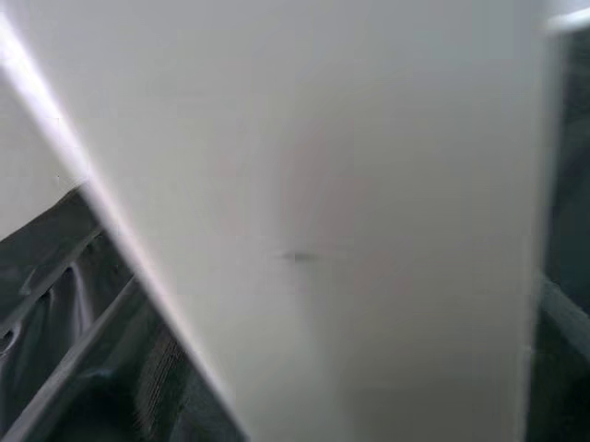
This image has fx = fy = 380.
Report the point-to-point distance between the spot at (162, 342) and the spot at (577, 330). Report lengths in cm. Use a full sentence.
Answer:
The spot at (162, 342) and the spot at (577, 330) are 7.0 cm apart.
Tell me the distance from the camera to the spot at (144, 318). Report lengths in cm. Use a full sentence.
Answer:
Measured from the camera, the spot at (144, 318) is 6.4 cm away.
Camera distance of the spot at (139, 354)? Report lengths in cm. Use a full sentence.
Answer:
In this image, the depth of the spot at (139, 354) is roughly 6.2 cm.
